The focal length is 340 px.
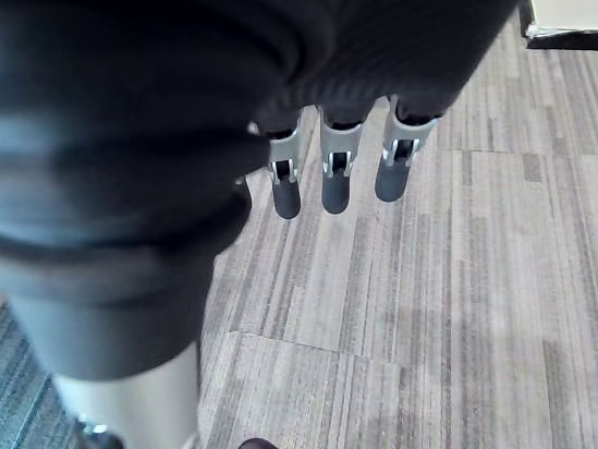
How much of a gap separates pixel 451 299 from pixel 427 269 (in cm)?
6.6

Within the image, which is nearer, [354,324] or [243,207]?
[243,207]

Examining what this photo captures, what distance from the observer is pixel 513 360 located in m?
0.570

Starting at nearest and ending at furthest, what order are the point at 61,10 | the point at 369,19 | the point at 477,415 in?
the point at 61,10 → the point at 369,19 → the point at 477,415

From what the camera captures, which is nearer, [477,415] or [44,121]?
[44,121]

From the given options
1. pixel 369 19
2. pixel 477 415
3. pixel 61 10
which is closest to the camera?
pixel 61 10

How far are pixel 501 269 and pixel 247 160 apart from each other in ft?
2.300

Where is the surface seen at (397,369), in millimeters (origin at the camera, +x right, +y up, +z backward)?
(163, -243, -573)

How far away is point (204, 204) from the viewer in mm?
66

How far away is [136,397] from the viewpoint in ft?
0.241

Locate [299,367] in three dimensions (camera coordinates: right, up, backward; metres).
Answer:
(0.000, -0.249, -0.582)

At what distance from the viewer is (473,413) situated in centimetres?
53.3

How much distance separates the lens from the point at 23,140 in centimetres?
4.7

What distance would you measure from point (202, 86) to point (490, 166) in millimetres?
834

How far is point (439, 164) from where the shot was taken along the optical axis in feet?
2.568

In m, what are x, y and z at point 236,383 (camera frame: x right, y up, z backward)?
(-0.108, -0.275, -0.573)

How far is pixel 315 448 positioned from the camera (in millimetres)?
517

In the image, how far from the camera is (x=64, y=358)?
0.066 m

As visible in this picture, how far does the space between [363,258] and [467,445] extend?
1.104ft

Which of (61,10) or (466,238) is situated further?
(466,238)

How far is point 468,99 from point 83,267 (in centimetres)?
94.9

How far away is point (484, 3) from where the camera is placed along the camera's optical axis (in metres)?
0.068

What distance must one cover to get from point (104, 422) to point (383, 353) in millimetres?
575
